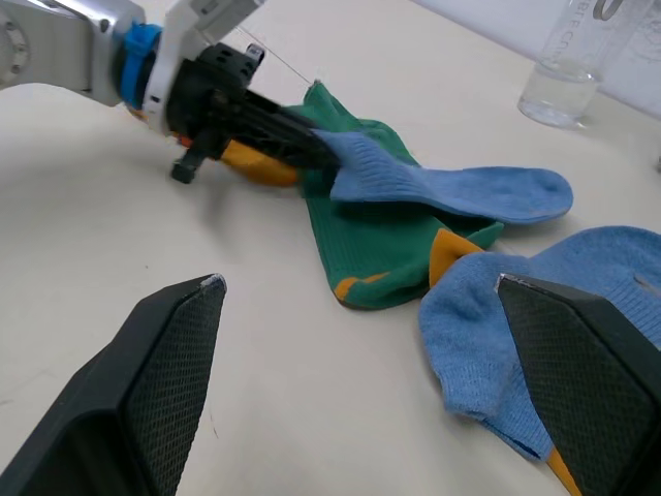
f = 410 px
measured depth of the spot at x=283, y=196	280 millimeters
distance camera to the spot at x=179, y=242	235 millimeters
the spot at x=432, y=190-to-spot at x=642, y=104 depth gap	234 millimeters
